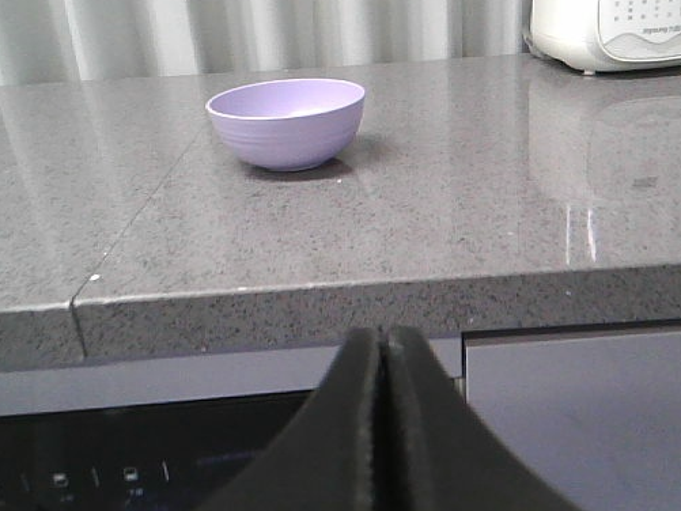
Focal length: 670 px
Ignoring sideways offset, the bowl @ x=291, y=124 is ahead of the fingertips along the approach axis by 397 mm.
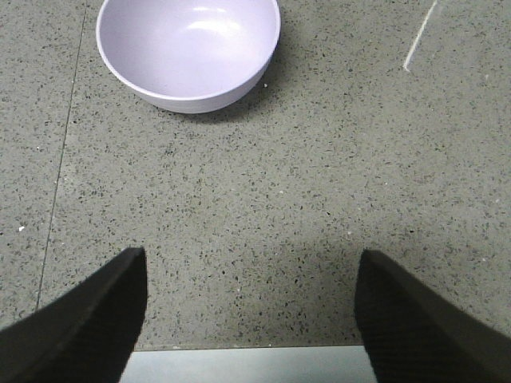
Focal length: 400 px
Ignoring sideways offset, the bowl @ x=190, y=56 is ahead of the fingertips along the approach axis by 252 mm.
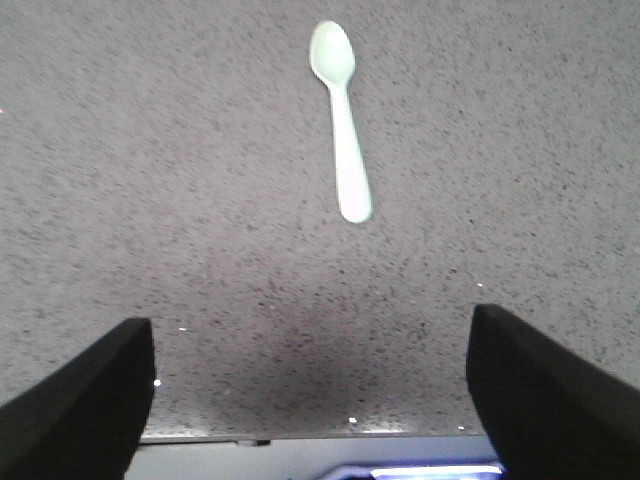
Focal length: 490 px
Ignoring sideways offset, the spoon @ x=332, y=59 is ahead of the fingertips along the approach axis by 279 mm.
